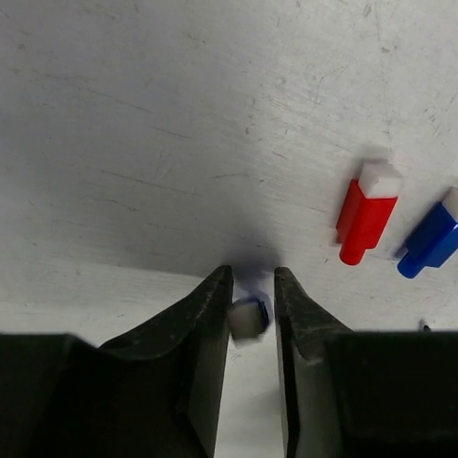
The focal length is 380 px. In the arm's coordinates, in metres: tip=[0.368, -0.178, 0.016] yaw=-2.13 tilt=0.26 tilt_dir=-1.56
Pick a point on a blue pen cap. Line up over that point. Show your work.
Blue pen cap: pixel (447, 224)
Where the gripper would land: (250, 269)
Error right in the picture ≈ 0.073 m
Error up in the picture ≈ 0.021 m
Picture right, in the arm's axes = (cos(yaw), sin(yaw)) = (cos(-2.13), sin(-2.13)) = (-0.531, -0.848)
Picture up, in the arm's axes = (-sin(yaw), cos(yaw)) = (0.848, -0.531)
Move = error right · picture right + error up · picture up = 0.073 · (-0.531, -0.848) + 0.021 · (0.848, -0.531) = (-0.021, -0.073) m
Goal = tip + move = (0.368, -0.178) + (-0.021, -0.073) = (0.347, -0.251) m
Length of the move = √((-0.021)² + (-0.073)²) = 0.076 m
Lined up to begin with (within 0.02 m)? 0.076 ≥ 0.02, so no
